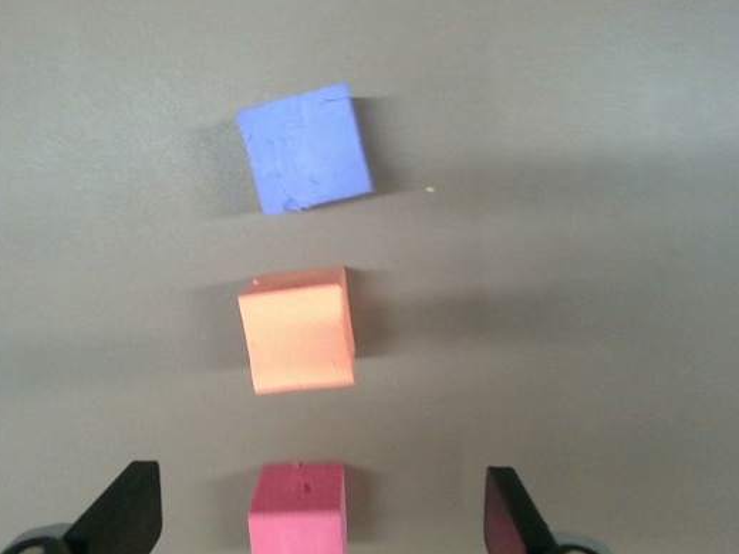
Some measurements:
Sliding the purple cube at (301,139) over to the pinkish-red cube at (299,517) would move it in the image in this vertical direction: down.
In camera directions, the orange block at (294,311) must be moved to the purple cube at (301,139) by 6 millimeters right, 94 millimeters up and 16 millimeters back.
